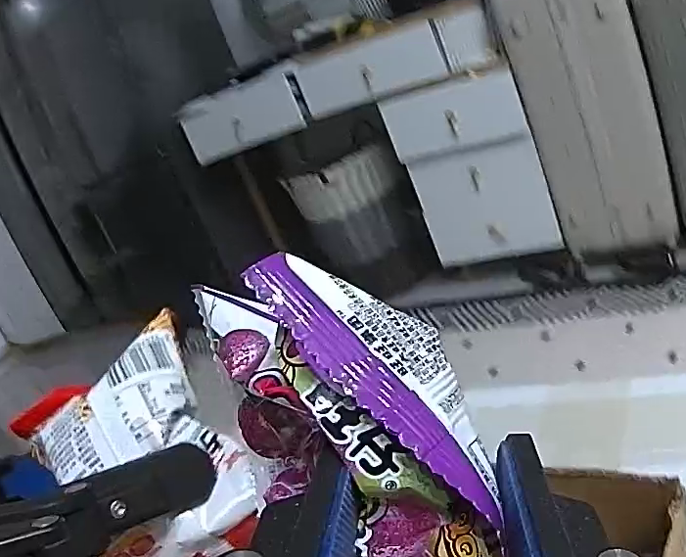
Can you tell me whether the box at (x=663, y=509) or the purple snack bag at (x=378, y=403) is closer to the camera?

the purple snack bag

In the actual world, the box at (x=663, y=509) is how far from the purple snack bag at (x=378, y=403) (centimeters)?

roughly 24.0 centimeters

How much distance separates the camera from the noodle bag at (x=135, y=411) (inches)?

roughly 8.3 inches

